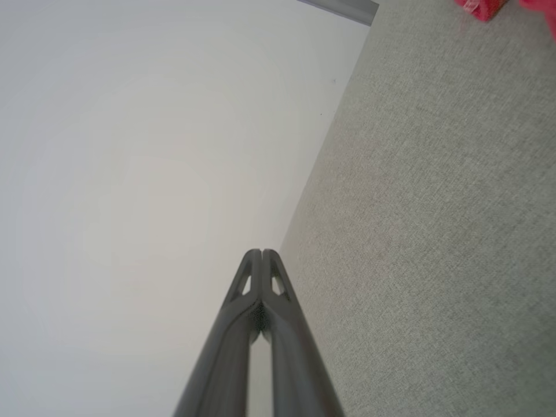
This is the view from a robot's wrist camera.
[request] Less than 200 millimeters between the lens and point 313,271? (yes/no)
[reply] no
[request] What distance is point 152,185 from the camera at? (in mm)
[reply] around 509 millimeters
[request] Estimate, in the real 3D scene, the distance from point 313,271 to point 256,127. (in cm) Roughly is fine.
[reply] around 31 centimeters
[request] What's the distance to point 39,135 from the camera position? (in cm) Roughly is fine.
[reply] around 44 centimeters
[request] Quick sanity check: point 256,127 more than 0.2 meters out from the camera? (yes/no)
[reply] yes
